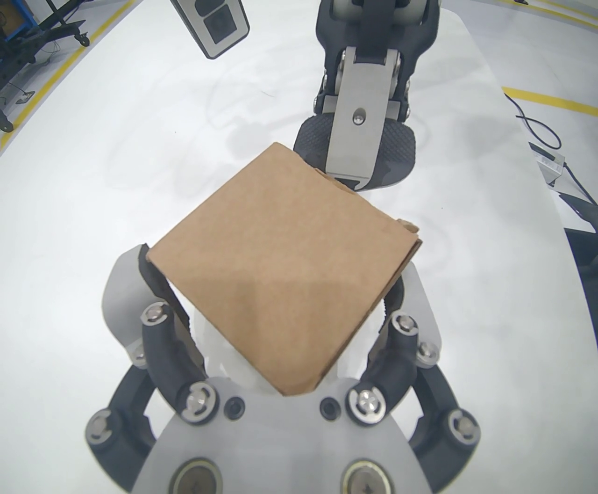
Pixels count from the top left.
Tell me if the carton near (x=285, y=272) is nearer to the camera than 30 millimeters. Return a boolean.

False

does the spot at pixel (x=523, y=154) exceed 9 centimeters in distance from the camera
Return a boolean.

True

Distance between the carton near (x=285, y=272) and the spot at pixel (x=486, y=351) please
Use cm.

~16.3 centimeters

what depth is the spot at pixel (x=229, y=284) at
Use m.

~0.082 meters

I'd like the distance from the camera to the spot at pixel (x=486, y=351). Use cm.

~14.6 centimeters

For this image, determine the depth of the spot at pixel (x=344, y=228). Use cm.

~9.3 centimeters

